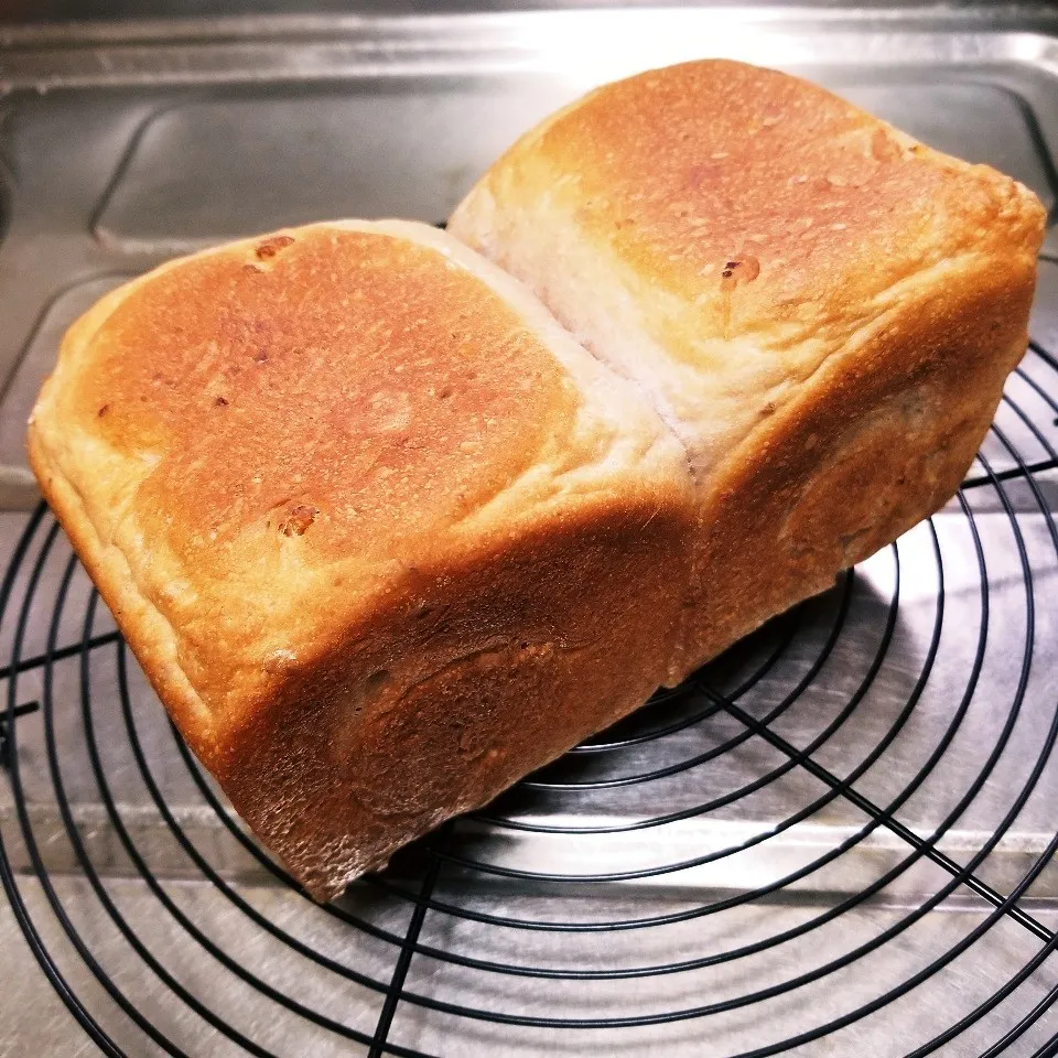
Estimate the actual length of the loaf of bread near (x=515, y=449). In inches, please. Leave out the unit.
6.9
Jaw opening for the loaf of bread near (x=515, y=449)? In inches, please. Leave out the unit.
3.6
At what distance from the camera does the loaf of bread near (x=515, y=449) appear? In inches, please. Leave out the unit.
9.9
